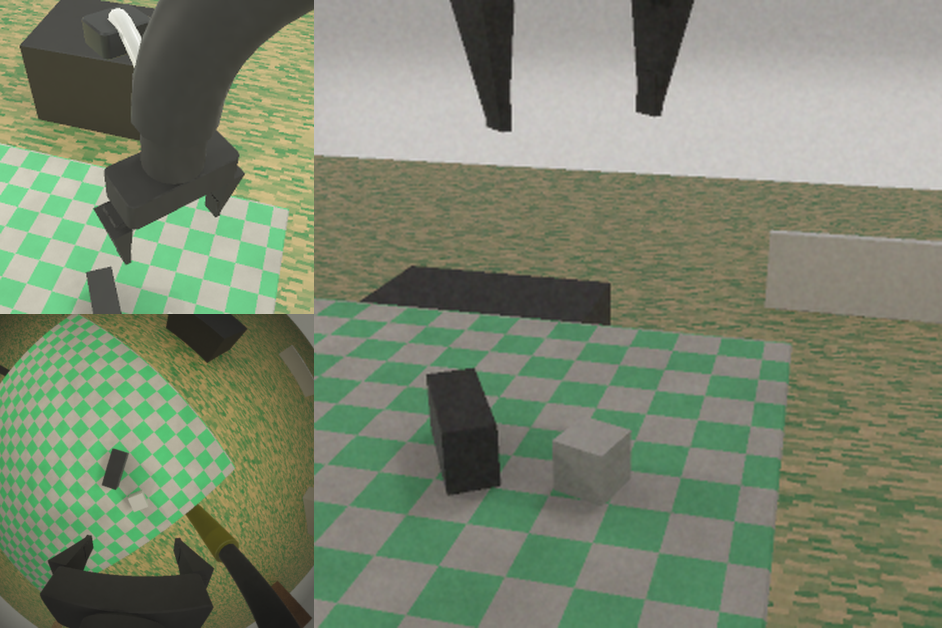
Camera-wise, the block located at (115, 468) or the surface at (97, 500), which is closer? block located at (115, 468)
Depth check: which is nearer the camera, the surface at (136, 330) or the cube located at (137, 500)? cube located at (137, 500)
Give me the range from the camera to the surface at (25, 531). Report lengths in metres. 0.357
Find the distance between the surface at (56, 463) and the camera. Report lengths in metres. 0.347
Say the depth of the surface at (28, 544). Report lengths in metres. 0.363
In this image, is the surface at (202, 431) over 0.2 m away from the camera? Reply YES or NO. YES
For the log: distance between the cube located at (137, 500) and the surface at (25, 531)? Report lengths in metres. 0.435
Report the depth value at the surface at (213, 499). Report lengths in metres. 1.256
